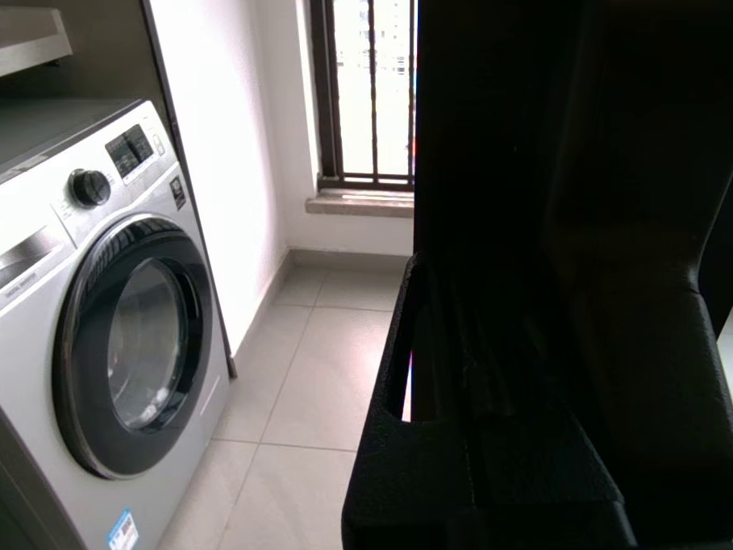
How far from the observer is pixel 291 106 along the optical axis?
1.809 metres

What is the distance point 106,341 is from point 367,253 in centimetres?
119.8

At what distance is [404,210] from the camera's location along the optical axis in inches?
74.08

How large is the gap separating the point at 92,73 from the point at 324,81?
3.015 feet

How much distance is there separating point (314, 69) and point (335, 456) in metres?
1.307

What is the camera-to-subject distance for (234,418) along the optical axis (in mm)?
1496

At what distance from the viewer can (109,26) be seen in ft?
3.518

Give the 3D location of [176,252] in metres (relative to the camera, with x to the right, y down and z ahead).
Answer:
(-0.403, -0.047, 1.137)

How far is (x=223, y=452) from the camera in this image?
1.406 metres

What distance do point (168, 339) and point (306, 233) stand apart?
912 mm

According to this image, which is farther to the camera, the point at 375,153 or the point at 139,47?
the point at 375,153

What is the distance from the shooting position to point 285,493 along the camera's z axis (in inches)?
50.87

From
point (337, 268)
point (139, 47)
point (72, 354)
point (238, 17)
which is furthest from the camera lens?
point (337, 268)

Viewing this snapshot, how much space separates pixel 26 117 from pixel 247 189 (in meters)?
0.766

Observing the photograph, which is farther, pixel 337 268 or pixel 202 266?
pixel 337 268

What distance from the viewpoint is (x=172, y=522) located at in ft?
4.137

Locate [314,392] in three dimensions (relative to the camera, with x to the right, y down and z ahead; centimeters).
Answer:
(-15.1, 34.5, 153.5)

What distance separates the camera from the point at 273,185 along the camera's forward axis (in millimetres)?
1937

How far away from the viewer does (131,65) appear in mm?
1113

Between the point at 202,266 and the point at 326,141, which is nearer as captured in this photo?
the point at 202,266

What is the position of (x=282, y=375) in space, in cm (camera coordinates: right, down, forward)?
(-25.2, 30.6, 159.9)

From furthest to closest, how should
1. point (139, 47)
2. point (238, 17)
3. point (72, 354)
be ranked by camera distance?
point (238, 17) > point (139, 47) > point (72, 354)

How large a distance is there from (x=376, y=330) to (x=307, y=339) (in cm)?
22.6
